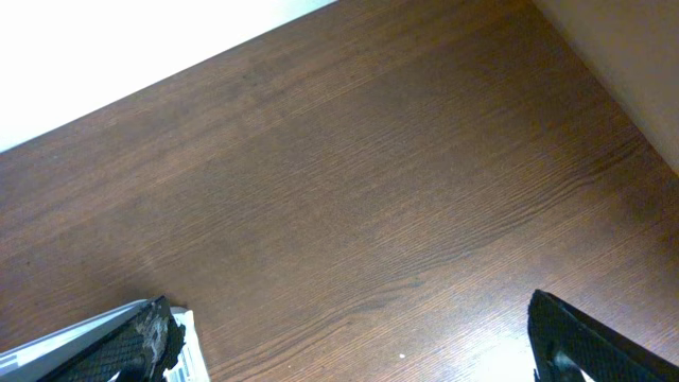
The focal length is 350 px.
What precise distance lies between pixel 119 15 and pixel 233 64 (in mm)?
151

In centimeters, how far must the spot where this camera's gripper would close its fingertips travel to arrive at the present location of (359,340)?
34.4

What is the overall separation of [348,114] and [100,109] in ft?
1.17

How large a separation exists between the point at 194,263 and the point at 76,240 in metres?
0.16

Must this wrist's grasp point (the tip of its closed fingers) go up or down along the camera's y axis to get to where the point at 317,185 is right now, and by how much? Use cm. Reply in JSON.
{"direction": "up", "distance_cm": 4.1}

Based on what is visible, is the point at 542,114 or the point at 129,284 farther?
the point at 542,114

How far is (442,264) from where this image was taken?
427 mm

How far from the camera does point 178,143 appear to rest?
47.5 cm

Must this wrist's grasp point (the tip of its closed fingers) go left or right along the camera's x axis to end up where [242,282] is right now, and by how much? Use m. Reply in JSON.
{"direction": "left", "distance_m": 0.116}

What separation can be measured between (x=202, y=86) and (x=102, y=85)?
5.07 inches

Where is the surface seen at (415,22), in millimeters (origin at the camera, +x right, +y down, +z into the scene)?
(121, -255, 524)

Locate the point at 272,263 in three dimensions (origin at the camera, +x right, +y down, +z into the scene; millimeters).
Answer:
(-80, 93, 431)

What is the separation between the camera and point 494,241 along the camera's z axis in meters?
0.43

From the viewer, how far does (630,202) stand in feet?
1.46

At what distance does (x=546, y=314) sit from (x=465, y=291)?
1.203 ft

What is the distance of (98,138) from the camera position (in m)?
0.48

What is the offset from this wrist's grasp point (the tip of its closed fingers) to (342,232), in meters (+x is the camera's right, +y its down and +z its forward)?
(0.008, 0.020, 0.345)

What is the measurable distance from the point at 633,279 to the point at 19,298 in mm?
758

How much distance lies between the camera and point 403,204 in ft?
1.47

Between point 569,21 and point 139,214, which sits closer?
point 139,214

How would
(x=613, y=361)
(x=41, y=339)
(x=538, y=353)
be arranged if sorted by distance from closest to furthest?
(x=613, y=361) → (x=538, y=353) → (x=41, y=339)

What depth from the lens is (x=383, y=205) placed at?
1.471 ft

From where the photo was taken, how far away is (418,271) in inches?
16.75

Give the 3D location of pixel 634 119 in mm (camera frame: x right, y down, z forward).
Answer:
(415, -98, 473)

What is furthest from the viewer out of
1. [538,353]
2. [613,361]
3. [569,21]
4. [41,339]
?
[569,21]

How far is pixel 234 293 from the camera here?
16.62 inches

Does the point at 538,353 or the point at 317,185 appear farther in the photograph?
the point at 317,185
